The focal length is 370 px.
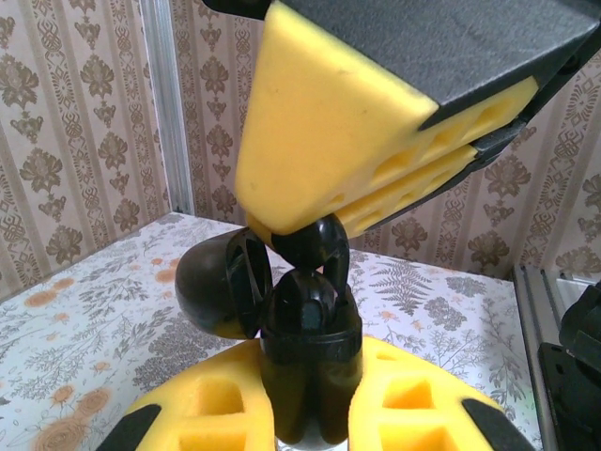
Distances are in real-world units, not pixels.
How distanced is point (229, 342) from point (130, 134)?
502mm

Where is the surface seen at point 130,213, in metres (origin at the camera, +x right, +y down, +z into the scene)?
(-0.369, -0.026, 0.778)

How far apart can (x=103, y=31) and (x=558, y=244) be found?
872mm

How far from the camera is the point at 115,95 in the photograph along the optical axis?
2.264 feet

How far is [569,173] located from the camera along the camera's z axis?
56.3 cm

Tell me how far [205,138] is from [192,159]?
6.5 cm

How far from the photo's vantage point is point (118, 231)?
2.484 ft

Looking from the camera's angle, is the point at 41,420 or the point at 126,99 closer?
the point at 41,420

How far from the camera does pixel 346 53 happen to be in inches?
2.34

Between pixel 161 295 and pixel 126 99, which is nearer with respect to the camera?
pixel 161 295

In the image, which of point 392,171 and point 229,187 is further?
point 229,187

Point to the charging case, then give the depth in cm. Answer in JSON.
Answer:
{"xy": [310, 324], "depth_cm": 6.6}

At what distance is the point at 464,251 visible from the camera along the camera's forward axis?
67.7 cm

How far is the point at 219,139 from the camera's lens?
0.795 metres

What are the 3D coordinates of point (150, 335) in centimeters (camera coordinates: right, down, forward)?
(-20.1, 14.4, 47.8)

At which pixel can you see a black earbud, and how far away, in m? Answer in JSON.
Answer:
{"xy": [315, 246], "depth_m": 0.078}

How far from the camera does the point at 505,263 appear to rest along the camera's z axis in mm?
656

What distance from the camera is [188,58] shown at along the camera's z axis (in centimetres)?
74.7

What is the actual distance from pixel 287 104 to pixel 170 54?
805 millimetres
